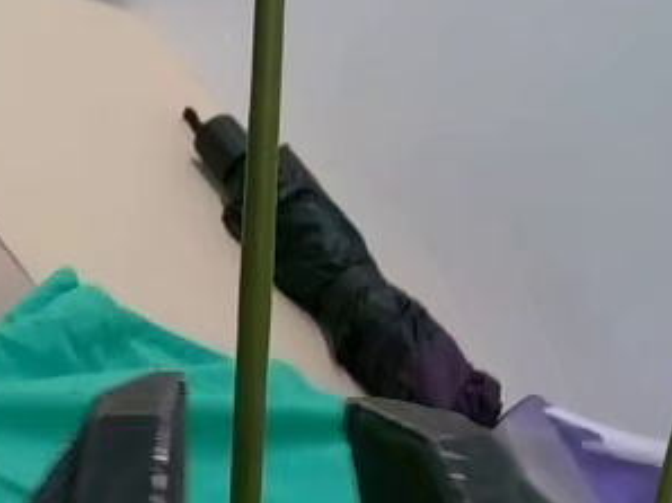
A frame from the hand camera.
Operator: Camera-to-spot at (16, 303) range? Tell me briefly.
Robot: The camera is 380 mm from the spot at (16, 303).
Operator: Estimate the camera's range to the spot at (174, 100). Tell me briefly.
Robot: The spot at (174, 100) sits about 738 mm away.
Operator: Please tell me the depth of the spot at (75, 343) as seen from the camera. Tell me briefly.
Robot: Roughly 365 mm from the viewpoint.
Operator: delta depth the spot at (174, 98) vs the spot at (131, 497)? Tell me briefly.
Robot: The spot at (174, 98) is 674 mm farther back.
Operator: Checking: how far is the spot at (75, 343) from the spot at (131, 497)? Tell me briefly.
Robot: It comes to 311 mm.
